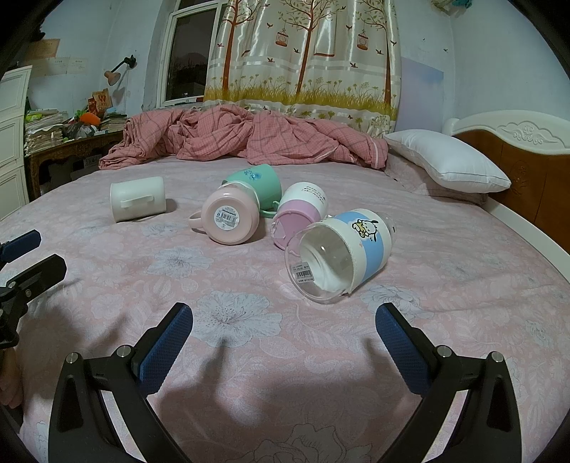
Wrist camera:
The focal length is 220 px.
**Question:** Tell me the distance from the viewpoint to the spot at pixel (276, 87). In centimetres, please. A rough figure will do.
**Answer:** 108 centimetres.

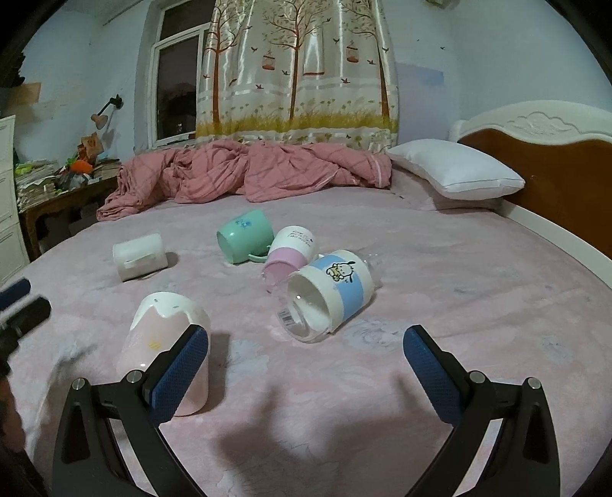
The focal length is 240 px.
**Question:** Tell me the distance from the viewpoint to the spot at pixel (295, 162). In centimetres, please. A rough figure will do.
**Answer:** 106 centimetres.

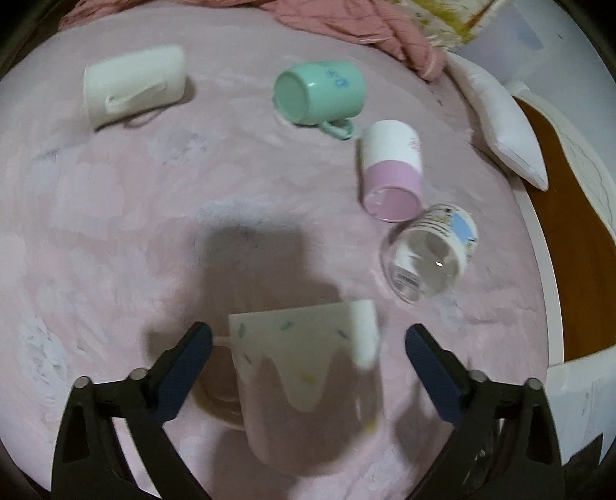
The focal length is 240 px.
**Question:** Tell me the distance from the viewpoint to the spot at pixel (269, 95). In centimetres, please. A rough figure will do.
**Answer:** 27 centimetres.

